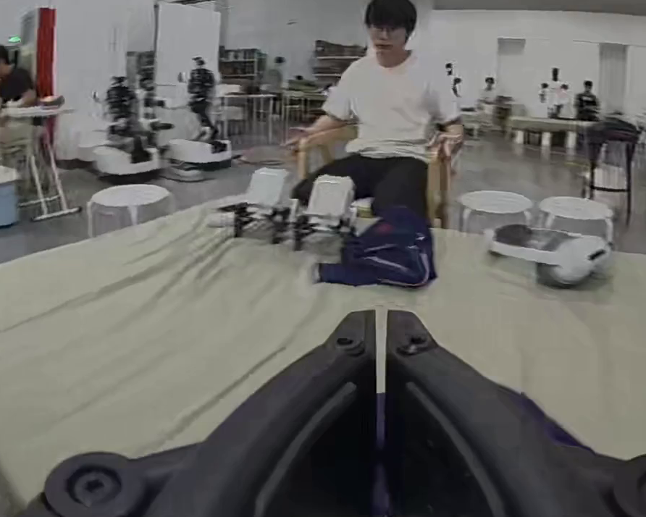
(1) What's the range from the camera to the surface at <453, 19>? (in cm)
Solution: Close to 671.8 centimeters.
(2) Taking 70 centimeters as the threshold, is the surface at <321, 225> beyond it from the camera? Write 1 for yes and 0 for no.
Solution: 1
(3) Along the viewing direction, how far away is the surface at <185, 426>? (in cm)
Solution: Its depth is about 50.3 centimeters.
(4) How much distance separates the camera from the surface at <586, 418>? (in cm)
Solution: Estimated at 45.8 centimeters.
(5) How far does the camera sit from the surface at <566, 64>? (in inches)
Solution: Maybe 234.3 inches.
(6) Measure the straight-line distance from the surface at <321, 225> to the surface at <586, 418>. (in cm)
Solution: 73.7 centimeters or so.
